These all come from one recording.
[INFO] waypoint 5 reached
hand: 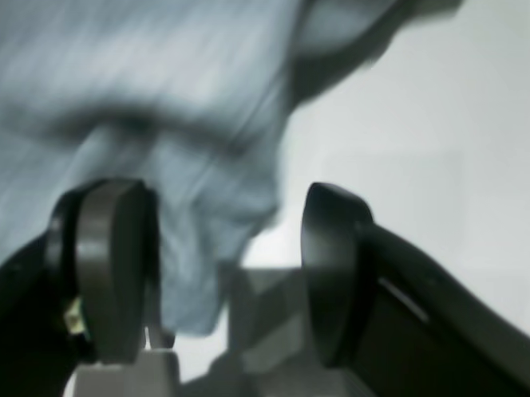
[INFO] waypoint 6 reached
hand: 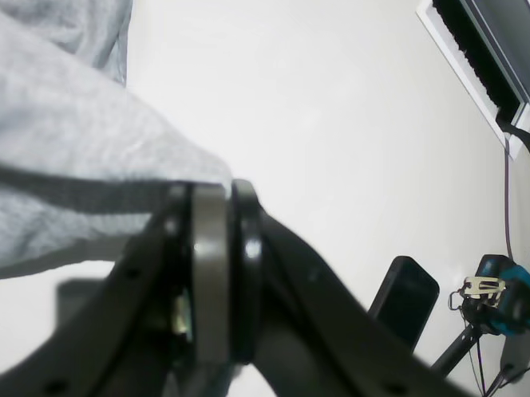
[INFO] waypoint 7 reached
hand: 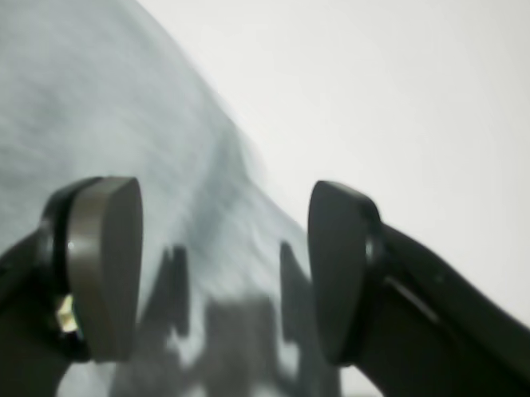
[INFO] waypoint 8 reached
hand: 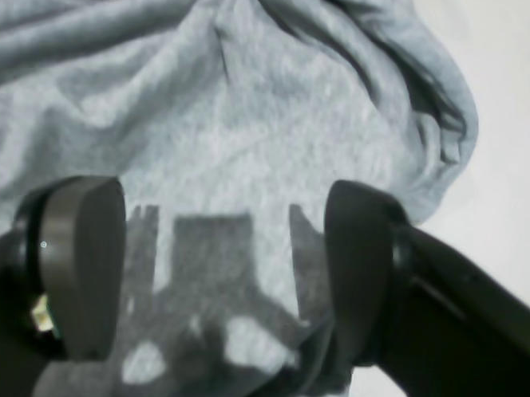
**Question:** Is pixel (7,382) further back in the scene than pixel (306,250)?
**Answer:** no

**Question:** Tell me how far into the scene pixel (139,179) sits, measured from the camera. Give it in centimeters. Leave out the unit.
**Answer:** 20.7

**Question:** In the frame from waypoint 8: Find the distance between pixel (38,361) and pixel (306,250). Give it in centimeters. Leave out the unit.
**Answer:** 14.2

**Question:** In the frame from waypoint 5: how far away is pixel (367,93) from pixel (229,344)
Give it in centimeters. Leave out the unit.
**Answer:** 9.6

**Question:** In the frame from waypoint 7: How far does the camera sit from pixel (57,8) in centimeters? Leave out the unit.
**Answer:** 23.2

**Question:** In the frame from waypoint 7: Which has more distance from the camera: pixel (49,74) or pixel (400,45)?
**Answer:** pixel (400,45)

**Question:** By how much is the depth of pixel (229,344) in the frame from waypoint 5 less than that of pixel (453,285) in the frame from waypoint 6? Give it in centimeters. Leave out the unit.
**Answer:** 40.6

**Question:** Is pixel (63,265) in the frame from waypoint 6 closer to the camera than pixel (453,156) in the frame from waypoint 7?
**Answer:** yes

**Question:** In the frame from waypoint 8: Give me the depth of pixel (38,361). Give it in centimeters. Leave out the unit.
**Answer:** 8.3

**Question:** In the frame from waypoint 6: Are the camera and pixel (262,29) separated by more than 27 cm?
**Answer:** yes

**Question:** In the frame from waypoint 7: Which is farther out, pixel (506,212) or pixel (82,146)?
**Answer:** pixel (506,212)

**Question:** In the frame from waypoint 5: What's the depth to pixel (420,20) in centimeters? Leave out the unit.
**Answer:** 15.7

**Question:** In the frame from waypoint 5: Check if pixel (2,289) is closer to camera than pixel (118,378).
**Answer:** yes

